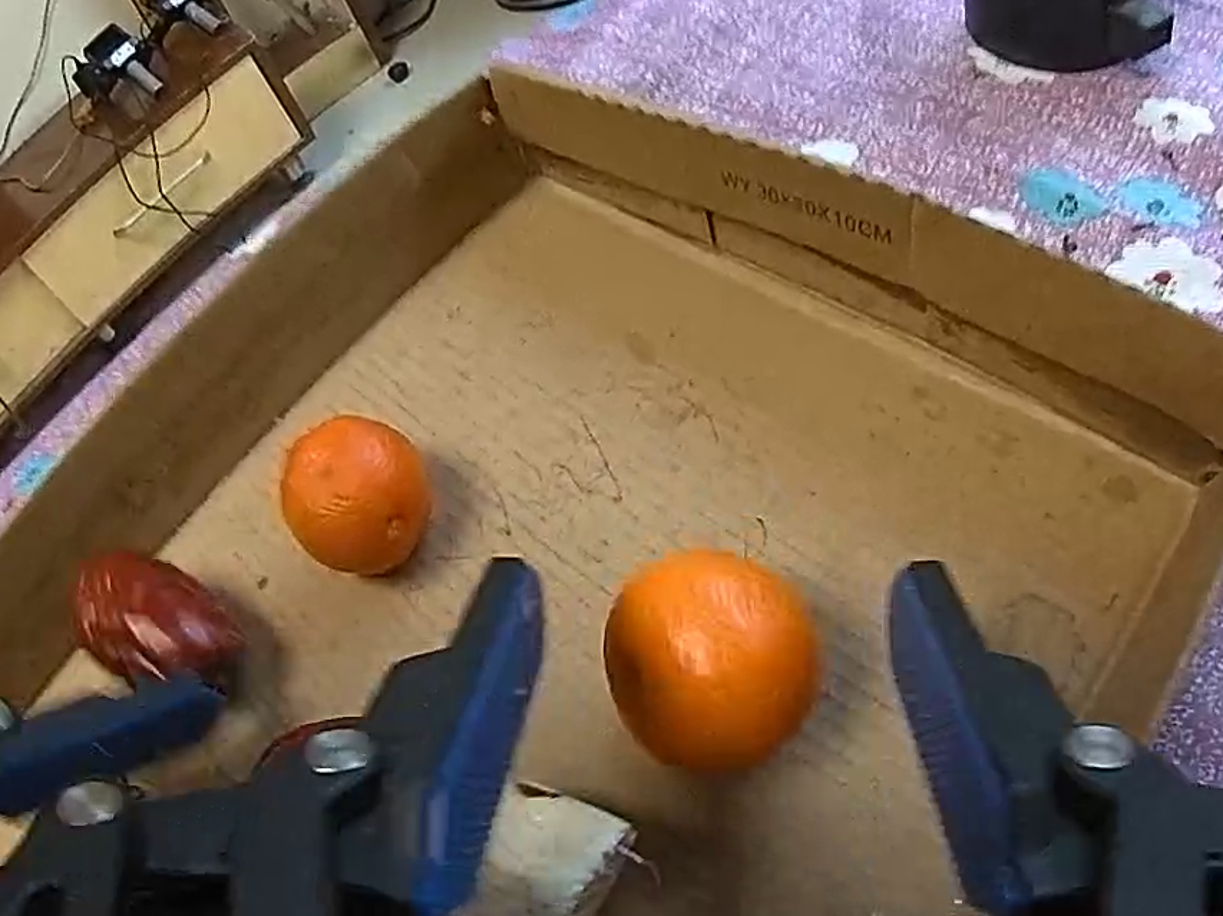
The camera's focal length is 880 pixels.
> With the orange located at <713, 658> as the fixed target, is the shallow cardboard box located at <1090, 314> moved down or up in the image?
a) down
b) up
a
> Is the orange located at <713, 658> narrow enough to fit in the gripper, which opens to 3 inches?
a) Yes
b) No
a
> The shallow cardboard box located at <1090, 314> doesn't move. Which direction in the frame, up or down, does the larger red date have to travel to reach it?
a) up
b) down
a
> Compared to the shallow cardboard box located at <1090, 314>, is the orange located at <713, 658> more to the left or to the right in this photo?
a) right
b) left
b
> Seen from the wrist camera, is moving the larger red date toward the orange located at <713, 658> a move to the right or to the left?
a) right
b) left
a
